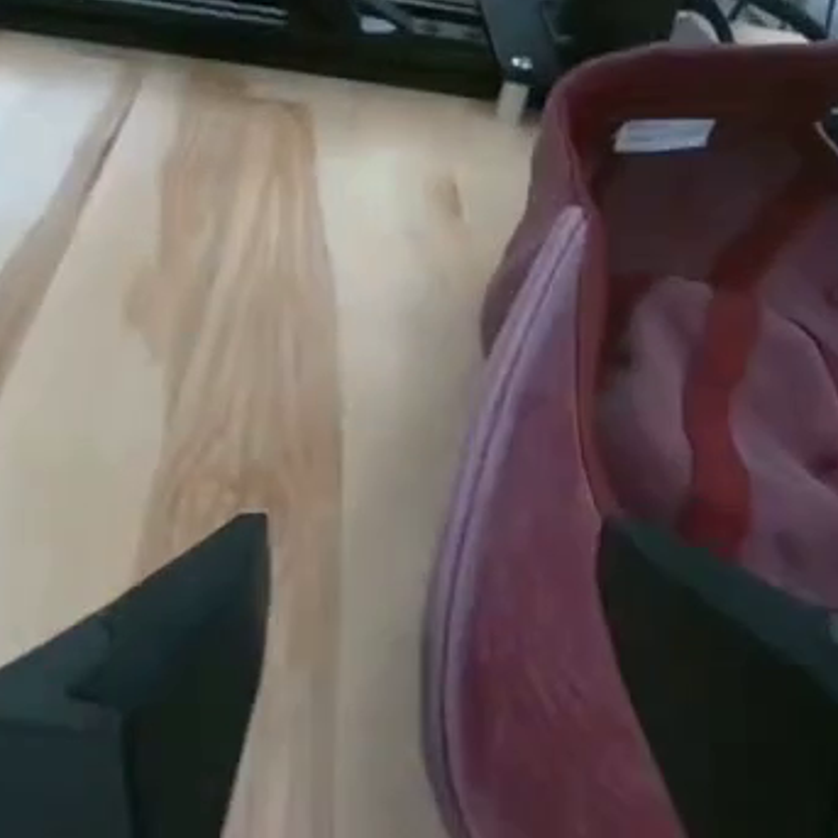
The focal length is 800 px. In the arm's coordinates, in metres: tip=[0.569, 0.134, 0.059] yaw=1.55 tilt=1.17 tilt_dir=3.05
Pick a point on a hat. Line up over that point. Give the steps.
Hat: at (800, 379)
Spot straight below the gripper: (353, 742)
Gap right in the picture ≈ 0.125 m
Gap up in the picture ≈ 0.103 m
Picture right, in the arm's axes = (cos(yaw), sin(yaw)) = (cos(1.55), sin(1.55)) = (0.021, 1.000)
Picture up, in the arm's axes = (-sin(yaw), cos(yaw)) = (-1.000, 0.021)
Move = gap right × picture right + gap up × picture up = 0.125 × (0.021, 1.000) + 0.103 × (-1.000, 0.021) = (-0.100, 0.127) m
New position = tip + move = (0.569, 0.134) + (-0.100, 0.127) = (0.469, 0.261) m
Length of the move = √((-0.100)² + 0.127²) = 0.162 m
Lined up before moving (within 0.02 m)? 0.162 ≥ 0.02, so no
